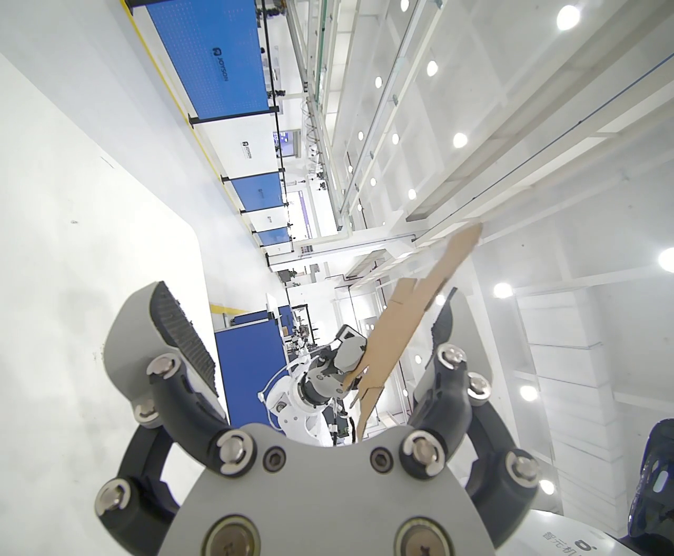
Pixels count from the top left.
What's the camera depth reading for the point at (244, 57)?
around 249 cm
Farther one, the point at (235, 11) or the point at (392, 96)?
the point at (392, 96)
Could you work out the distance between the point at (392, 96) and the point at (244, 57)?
around 305 cm
